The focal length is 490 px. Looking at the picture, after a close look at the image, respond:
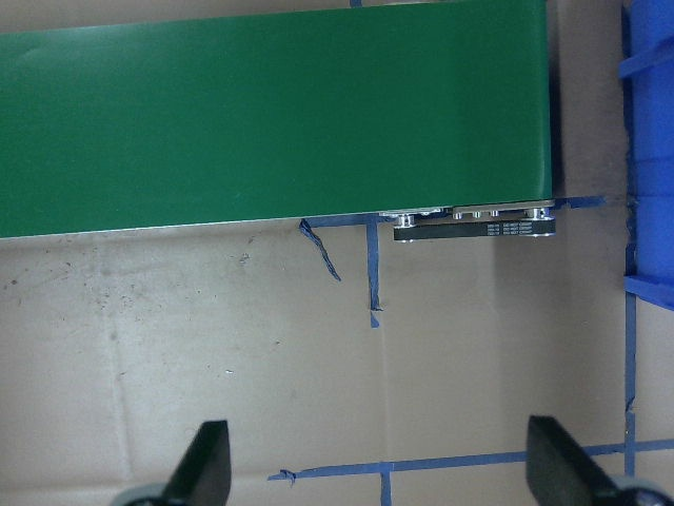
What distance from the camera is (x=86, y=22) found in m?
0.43

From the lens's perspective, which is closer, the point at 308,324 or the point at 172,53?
the point at 172,53

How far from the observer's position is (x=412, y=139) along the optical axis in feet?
1.22

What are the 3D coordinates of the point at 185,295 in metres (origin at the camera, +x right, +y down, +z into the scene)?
(-0.142, 0.039, 0.454)

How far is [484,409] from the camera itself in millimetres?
470

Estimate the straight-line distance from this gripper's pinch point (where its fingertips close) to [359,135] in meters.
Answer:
0.26

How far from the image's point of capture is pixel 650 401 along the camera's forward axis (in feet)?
1.55

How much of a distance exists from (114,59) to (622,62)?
41.7 centimetres

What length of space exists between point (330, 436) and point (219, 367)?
125 millimetres

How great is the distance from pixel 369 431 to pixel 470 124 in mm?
295

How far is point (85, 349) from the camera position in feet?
1.50

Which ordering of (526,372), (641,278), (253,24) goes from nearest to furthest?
(253,24) → (641,278) → (526,372)

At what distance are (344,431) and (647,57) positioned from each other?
16.37 inches

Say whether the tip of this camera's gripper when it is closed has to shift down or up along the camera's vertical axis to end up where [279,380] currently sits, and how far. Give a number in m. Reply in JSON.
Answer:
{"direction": "down", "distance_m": 0.063}

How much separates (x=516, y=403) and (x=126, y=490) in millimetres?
386

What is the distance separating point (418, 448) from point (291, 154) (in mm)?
304

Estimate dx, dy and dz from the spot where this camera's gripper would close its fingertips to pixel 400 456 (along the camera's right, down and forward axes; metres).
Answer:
(0.048, 0.140, 0.314)

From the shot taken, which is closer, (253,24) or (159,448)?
(253,24)

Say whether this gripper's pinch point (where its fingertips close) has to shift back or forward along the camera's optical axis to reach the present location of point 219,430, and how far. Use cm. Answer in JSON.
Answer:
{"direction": "back", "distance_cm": 2.3}

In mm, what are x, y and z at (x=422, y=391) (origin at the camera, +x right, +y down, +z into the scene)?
(80, 132, 467)

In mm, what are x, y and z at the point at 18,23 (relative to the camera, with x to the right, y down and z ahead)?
(-281, -201, 425)

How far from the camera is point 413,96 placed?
36.9 cm

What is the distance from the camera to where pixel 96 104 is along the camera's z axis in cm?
36.7

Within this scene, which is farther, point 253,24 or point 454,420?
point 454,420

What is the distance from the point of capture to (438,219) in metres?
0.39

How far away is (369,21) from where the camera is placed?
361 millimetres

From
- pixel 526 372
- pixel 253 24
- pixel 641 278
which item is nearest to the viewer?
pixel 253 24
